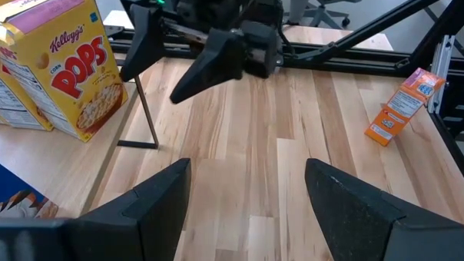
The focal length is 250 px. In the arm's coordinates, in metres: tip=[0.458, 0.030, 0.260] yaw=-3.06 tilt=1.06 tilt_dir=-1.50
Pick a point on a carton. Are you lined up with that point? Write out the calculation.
Carton: at (44, 33)
Where the gripper would land if lowered straight down: below the image
Offset right in the image ≈ -0.145 m
Offset up in the image ≈ 0.110 m
Image right, in the arm's axes = (cos(yaw), sin(yaw)) = (cos(-3.06), sin(-3.06)) = (-0.997, -0.082)
Image up, in the arm's axes = (-sin(yaw), cos(yaw)) = (0.082, -0.997)
Move = offset right × image right + offset up × image up = -0.145 × (-0.997, -0.082) + 0.110 × (0.082, -0.997) = (0.154, -0.098) m
New position = tip + move = (0.458, 0.030) + (0.154, -0.098) = (0.612, -0.068) m
Distance to move = √(0.154² + (-0.098)²) = 0.183 m
Lined up (within 0.02 m)? 0.183 ≥ 0.02, so no
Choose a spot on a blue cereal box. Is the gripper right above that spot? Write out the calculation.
Blue cereal box: at (13, 200)
Where the gripper would land if lowered straight down: below the image
Offset right in the image ≈ -0.153 m
Offset up in the image ≈ 0.013 m
Image right, in the arm's axes = (cos(yaw), sin(yaw)) = (cos(-3.06), sin(-3.06)) = (-0.997, -0.082)
Image up, in the arm's axes = (-sin(yaw), cos(yaw)) = (0.082, -0.997)
Move = offset right × image right + offset up × image up = -0.153 × (-0.997, -0.082) + 0.013 × (0.082, -0.997) = (0.154, 0.000) m
New position = tip + move = (0.458, 0.030) + (0.154, 0.000) = (0.612, 0.030) m
Distance to move = √(0.154² + 0.000²) = 0.154 m
Lined up (within 0.02 m)? 0.154 ≥ 0.02, so no
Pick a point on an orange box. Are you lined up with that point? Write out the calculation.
Orange box: at (417, 89)
Where the gripper would land if lowered straight down: below the image
Offset right in the image ≈ 0.270 m
Offset up in the image ≈ 0.226 m
Image right, in the arm's axes = (cos(yaw), sin(yaw)) = (cos(-3.06), sin(-3.06)) = (-0.997, -0.082)
Image up, in the arm's axes = (-sin(yaw), cos(yaw)) = (0.082, -0.997)
Move = offset right × image right + offset up × image up = 0.270 × (-0.997, -0.082) + 0.226 × (0.082, -0.997) = (-0.251, -0.247) m
New position = tip + move = (0.458, 0.030) + (-0.251, -0.247) = (0.207, -0.217) m
Distance to move = √((-0.251)² + (-0.247)²) = 0.352 m
Lined up (within 0.02 m)? 0.352 ≥ 0.02, so no
